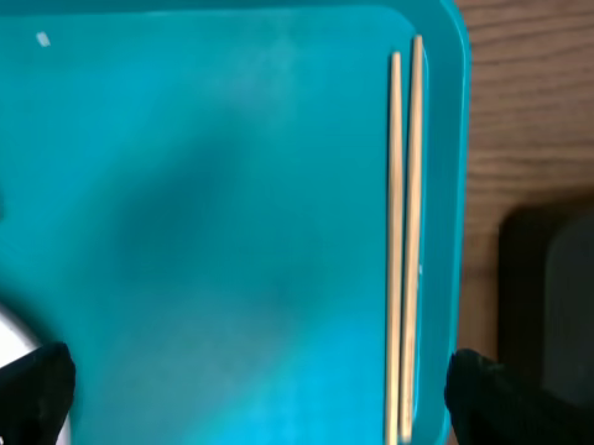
camera to the spot at (146, 329) distance pls
about 21.6 centimeters
camera to the spot at (387, 241) distance pls
about 23.5 centimeters
camera to the spot at (384, 277) distance pls
about 24.1 centimeters
camera to the spot at (421, 378) distance pls
about 26.1 centimeters
camera to the spot at (485, 420) distance pls
about 8.4 centimeters
camera to the spot at (126, 330) distance pls
about 21.4 centimeters
What's the camera's distance to the spot at (243, 25)?
about 19.3 centimeters
